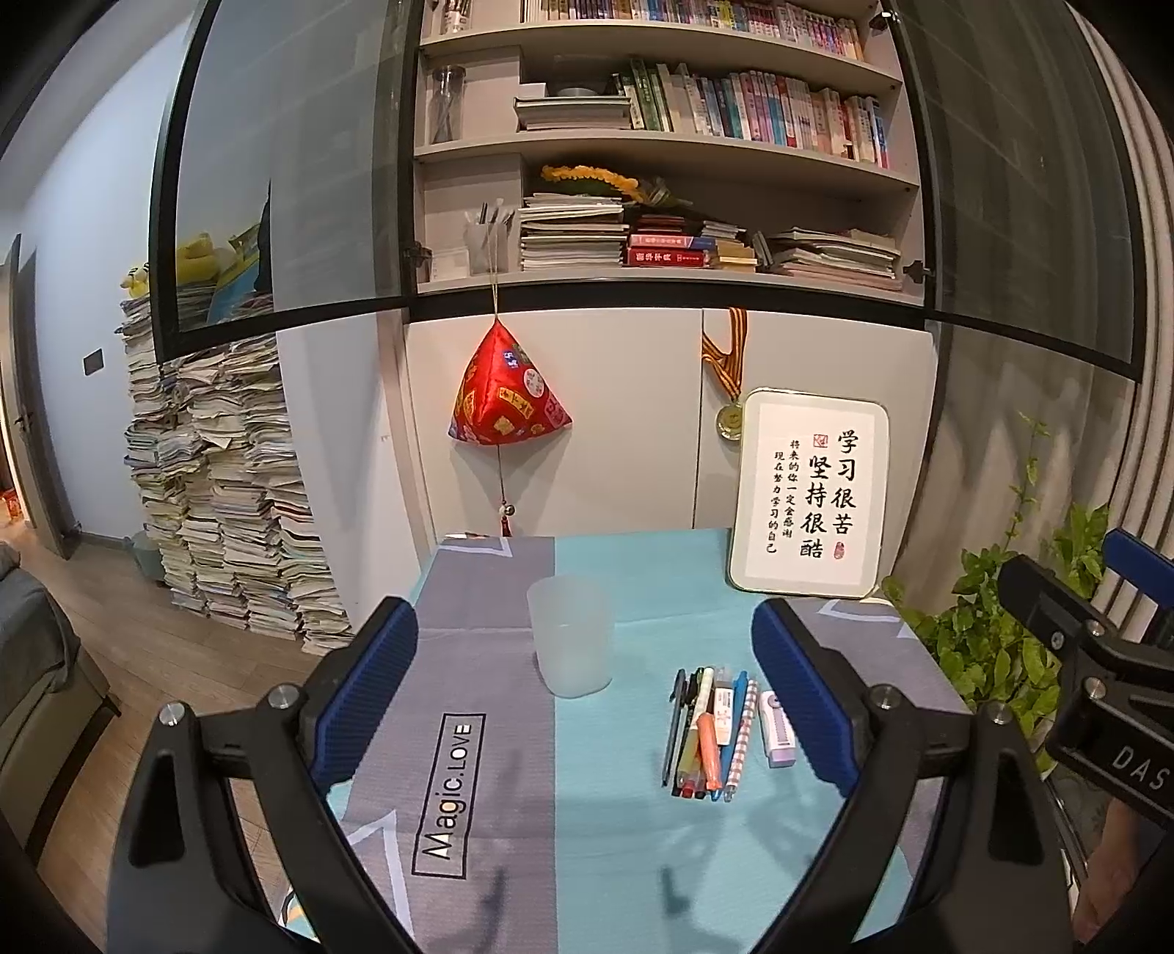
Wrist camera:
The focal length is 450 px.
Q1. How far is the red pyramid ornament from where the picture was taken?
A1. 633 mm

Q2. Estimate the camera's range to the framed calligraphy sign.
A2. 486 mm

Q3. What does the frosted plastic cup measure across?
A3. 68 mm

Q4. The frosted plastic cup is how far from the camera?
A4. 346 mm

